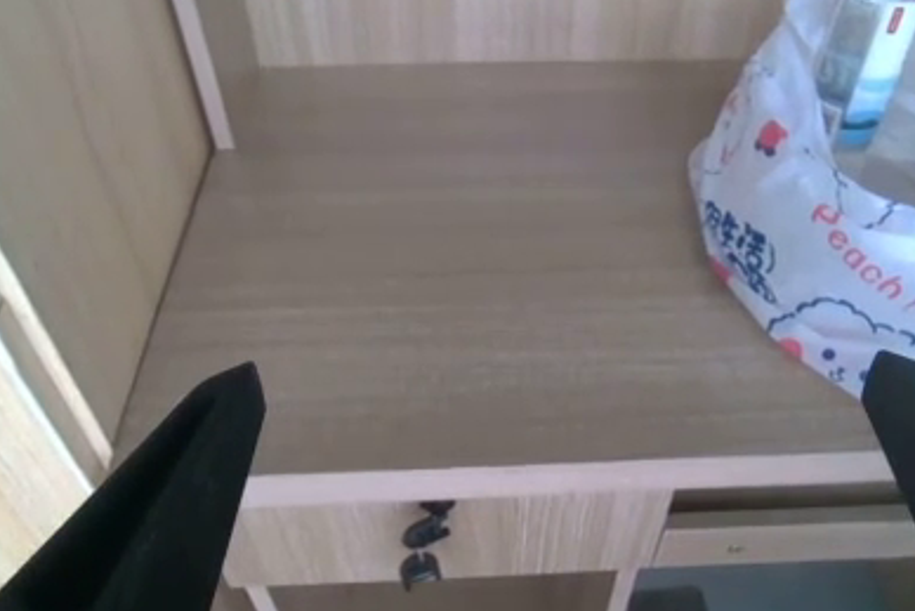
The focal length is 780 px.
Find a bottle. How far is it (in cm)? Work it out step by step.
Pixel: (843, 71)
Opposite edges: (829, 40), (901, 70)
Size in pixels = √((901 - 829)² + (70 - 40)²) = 78 px
Actual size ≈ 5.1 cm
Depth = focal length · actual size / size in pixels = 780 · 5.1 / 78 = 51.0 cm
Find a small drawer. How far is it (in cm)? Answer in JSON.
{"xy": [553, 534], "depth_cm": 50.3}
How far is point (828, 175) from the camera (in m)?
0.41
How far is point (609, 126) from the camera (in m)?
0.64
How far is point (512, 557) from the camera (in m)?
0.53
